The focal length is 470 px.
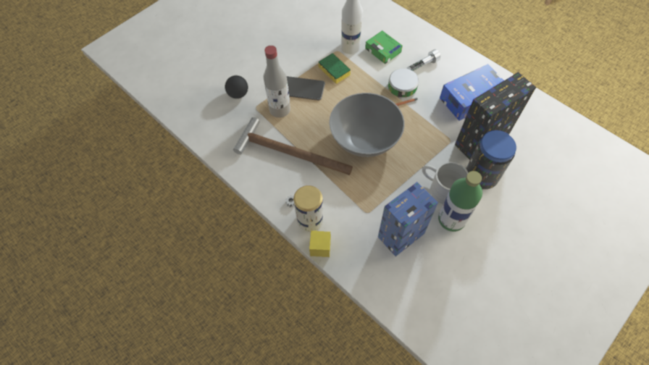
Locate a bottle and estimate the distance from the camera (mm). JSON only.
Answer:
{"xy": [276, 84], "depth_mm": 1199}

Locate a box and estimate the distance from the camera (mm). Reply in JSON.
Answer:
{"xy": [468, 89], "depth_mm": 1285}

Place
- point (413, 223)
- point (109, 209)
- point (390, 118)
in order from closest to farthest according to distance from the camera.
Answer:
point (413, 223), point (390, 118), point (109, 209)

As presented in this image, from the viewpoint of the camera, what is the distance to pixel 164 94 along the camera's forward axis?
4.493 feet

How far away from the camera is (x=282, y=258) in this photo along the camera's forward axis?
5.769 feet

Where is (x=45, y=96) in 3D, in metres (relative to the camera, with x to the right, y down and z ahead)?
(-1.272, -0.392, 2.150)

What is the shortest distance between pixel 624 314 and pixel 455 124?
0.604 meters

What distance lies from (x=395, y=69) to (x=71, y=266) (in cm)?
137.1

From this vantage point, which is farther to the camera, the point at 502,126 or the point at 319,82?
the point at 319,82

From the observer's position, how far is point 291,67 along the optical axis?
4.632 ft

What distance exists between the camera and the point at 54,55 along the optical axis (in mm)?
2274

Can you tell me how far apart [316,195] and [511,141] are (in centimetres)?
47.1

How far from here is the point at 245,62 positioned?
4.674 feet

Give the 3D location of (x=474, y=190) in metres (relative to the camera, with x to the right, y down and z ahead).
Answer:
(0.317, 0.016, 0.999)

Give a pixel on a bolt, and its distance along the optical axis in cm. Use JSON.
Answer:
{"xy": [431, 57], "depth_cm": 138.7}

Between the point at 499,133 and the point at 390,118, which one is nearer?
the point at 499,133

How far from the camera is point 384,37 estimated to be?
142.4 centimetres

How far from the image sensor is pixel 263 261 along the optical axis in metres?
1.754

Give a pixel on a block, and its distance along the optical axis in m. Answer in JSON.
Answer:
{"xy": [320, 243], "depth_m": 1.088}

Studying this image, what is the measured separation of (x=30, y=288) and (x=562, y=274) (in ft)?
5.733

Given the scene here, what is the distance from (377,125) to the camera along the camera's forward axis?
1293 mm
